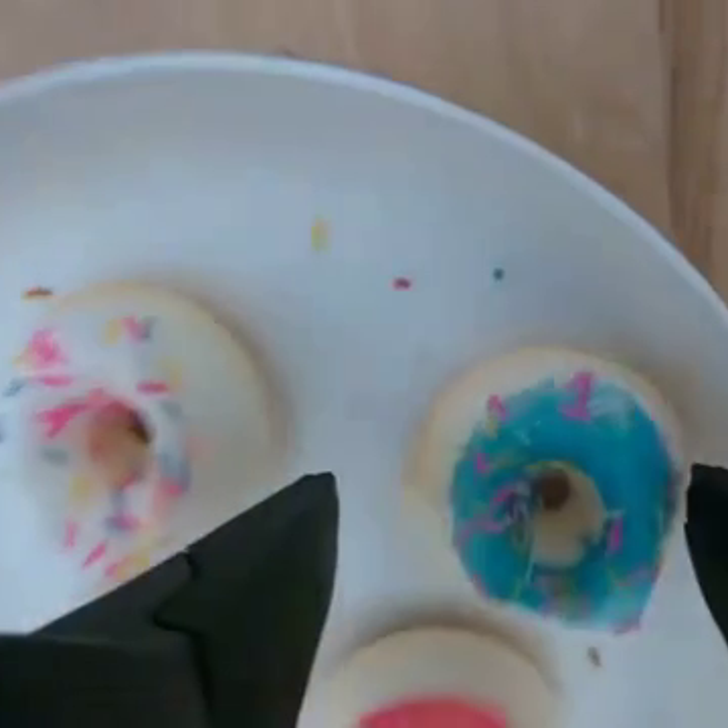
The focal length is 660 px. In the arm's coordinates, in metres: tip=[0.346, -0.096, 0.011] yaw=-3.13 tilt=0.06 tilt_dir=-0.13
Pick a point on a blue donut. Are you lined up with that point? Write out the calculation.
Blue donut: at (573, 425)
Where the gripper would land: (506, 484)
Gap right in the image: about 0.010 m
Gap up in the image: about 0.011 m
Image right, in the arm's axes = (cos(yaw), sin(yaw)) = (cos(-3.13), sin(-3.13)) = (-1.000, -0.012)
Image up, in the arm's axes = (-sin(yaw), cos(yaw)) = (0.012, -1.000)
Move = gap right * image right + gap up * image up = 0.010 * (-1.000, -0.012) + 0.011 * (0.012, -1.000) = (-0.010, -0.011) m
Goal = tip + move = (0.346, -0.096) + (-0.010, -0.011) = (0.336, -0.107) m
Length of the move = sqrt((-0.010)^2 + (-0.011)^2) = 0.015 m
Lined up (within 0.02 m)? 0.015 < 0.02, so yes
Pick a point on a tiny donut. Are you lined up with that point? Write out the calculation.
Tiny donut: at (547, 466)
Where the gripper would land: (506, 484)
Gap right in the image: about 0.006 m
Gap up in the image: about 0.004 m
Image right, in the arm's axes = (cos(yaw), sin(yaw)) = (cos(-3.13), sin(-3.13)) = (-1.000, -0.012)
Image up, in the arm's axes = (-sin(yaw), cos(yaw)) = (0.012, -1.000)
Move = gap right * image right + gap up * image up = 0.006 * (-1.000, -0.012) + 0.004 * (0.012, -1.000) = (-0.006, -0.004) m
Goal = tip + move = (0.346, -0.096) + (-0.006, -0.004) = (0.340, -0.100) m
Length of the move = sqrt((-0.006)^2 + (-0.004)^2) = 0.007 m
Lined up (within 0.02 m)? 0.007 < 0.02, so yes
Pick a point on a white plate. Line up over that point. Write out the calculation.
White plate: at (154, 168)
Where the gripper would land: (506, 484)
Gap right in the image: about -0.057 m
Gap up in the image: about 0.051 m
Image right, in the arm's axes = (cos(yaw), sin(yaw)) = (cos(-3.13), sin(-3.13)) = (-1.000, -0.012)
Image up, in the arm's axes = (-sin(yaw), cos(yaw)) = (0.012, -1.000)
Move = gap right * image right + gap up * image up = -0.057 * (-1.000, -0.012) + 0.051 * (0.012, -1.000) = (0.058, -0.050) m
Goal = tip + move = (0.346, -0.096) + (0.058, -0.050) = (0.404, -0.146) m
Length of the move = sqrt(0.058^2 + (-0.050)^2) = 0.077 m
Lined up already (within 0.02 m)? 0.077 >= 0.02, so no
